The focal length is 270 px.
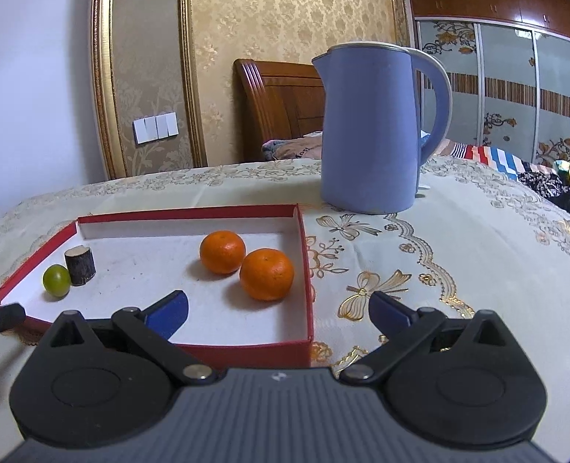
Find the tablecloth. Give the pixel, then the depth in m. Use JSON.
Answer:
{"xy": [452, 258], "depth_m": 0.249}

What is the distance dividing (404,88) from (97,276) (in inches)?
17.12

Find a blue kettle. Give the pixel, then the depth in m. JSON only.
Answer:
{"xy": [371, 132], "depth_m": 0.320}

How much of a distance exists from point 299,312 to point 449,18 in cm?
376.0

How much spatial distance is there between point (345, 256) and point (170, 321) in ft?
0.655

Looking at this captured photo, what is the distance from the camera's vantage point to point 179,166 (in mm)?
1012

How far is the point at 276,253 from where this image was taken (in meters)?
0.219

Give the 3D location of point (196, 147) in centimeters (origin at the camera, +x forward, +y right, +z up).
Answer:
(103.6, -35.7, 33.8)

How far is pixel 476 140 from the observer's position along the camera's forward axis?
2575 millimetres

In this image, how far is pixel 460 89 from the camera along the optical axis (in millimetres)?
2464

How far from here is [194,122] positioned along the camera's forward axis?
0.992 meters

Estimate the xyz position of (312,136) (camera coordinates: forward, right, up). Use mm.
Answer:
(1276, 134, 461)

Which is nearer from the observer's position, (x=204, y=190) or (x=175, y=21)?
(x=204, y=190)

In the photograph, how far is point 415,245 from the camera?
27.8cm

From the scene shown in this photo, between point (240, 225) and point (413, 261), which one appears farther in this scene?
point (240, 225)

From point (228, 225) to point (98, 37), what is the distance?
89.8 cm

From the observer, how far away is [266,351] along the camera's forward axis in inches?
5.58

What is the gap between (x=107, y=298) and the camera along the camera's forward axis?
219 millimetres

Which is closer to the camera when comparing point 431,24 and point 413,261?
point 413,261
